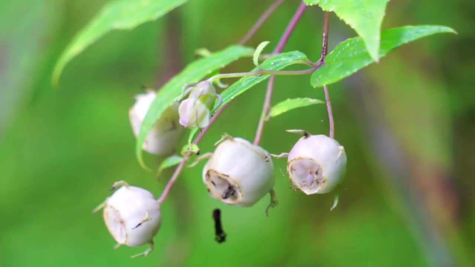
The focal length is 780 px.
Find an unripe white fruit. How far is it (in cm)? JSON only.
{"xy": [239, 172], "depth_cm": 12.8}
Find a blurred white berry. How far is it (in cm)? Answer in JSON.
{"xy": [131, 216], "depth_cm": 13.8}
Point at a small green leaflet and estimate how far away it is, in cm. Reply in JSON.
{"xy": [360, 56], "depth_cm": 11.7}
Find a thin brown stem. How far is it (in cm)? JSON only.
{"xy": [325, 87], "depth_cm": 12.7}
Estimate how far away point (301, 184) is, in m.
0.123
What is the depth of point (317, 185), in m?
0.124
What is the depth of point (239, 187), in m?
0.128
